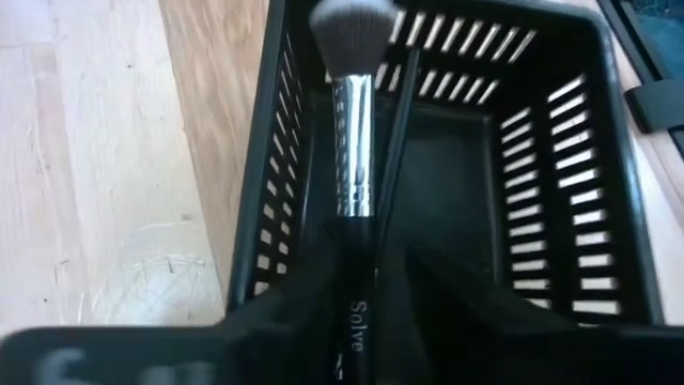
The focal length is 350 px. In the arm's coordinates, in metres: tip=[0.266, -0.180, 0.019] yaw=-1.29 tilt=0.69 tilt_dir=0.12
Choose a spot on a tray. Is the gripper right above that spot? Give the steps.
Tray: at (449, 182)
Going straight down, the gripper lands at: (376, 256)
Gap right in the image: about 0.040 m
Gap up in the image: about 0.037 m
Image right, in the arm's axes = (cos(yaw), sin(yaw)) = (cos(-1.29), sin(-1.29)) = (0.277, -0.961)
Image up, in the arm's axes = (-sin(yaw), cos(yaw)) = (0.961, 0.277)
Move = gap right * image right + gap up * image up = 0.040 * (0.277, -0.961) + 0.037 * (0.961, 0.277) = (0.047, -0.028) m
Goal = tip + move = (0.266, -0.180) + (0.047, -0.028) = (0.313, -0.208) m
Length of the move = sqrt(0.047^2 + (-0.028)^2) = 0.055 m
Lined up (within 0.02 m)? 0.055 >= 0.02, so no
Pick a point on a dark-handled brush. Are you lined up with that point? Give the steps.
Dark-handled brush: at (350, 128)
Going straight down, the gripper lands at: (376, 256)
Gap right in the image: about -0.011 m
Gap up in the image: about 0.033 m
Image right, in the arm's axes = (cos(yaw), sin(yaw)) = (cos(-1.29), sin(-1.29)) = (0.277, -0.961)
Image up, in the arm's axes = (-sin(yaw), cos(yaw)) = (0.961, 0.277)
Move = gap right * image right + gap up * image up = -0.011 * (0.277, -0.961) + 0.033 * (0.961, 0.277) = (0.029, 0.020) m
Goal = tip + move = (0.266, -0.180) + (0.029, 0.020) = (0.295, -0.160) m
Length of the move = sqrt(0.029^2 + 0.020^2) = 0.035 m
Lined up (within 0.02 m)? 0.035 >= 0.02, so no
